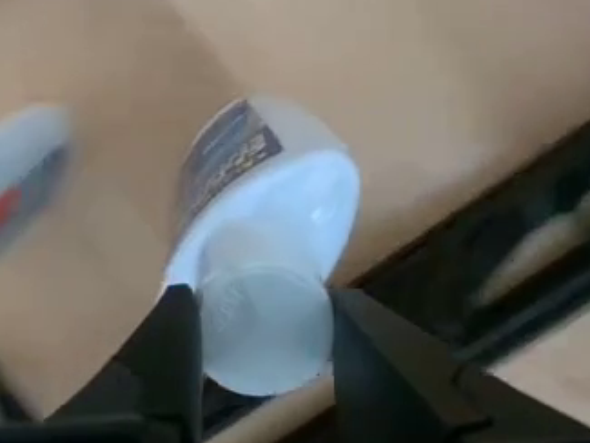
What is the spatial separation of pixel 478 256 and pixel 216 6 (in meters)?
0.162

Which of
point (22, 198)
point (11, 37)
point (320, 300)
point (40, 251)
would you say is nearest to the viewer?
point (320, 300)

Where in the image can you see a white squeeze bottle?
[262,246]

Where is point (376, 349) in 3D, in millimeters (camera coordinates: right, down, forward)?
(11, 17, 82)

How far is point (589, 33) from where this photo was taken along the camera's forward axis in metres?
0.283

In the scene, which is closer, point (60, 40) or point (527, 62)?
point (60, 40)

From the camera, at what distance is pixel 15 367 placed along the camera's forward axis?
0.921ft

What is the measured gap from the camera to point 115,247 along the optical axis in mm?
273

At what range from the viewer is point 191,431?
6.5cm

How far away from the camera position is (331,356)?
0.102 m

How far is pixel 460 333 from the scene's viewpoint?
0.916 feet

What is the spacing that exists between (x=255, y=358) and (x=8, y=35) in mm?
210

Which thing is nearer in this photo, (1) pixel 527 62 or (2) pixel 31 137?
(2) pixel 31 137

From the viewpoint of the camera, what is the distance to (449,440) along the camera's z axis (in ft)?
0.212

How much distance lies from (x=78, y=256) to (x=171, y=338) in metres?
0.210

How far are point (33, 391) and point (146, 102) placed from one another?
0.157 meters

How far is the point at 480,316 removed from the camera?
28.4cm

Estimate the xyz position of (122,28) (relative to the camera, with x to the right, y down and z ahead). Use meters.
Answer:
(-0.076, -0.084, 0.248)
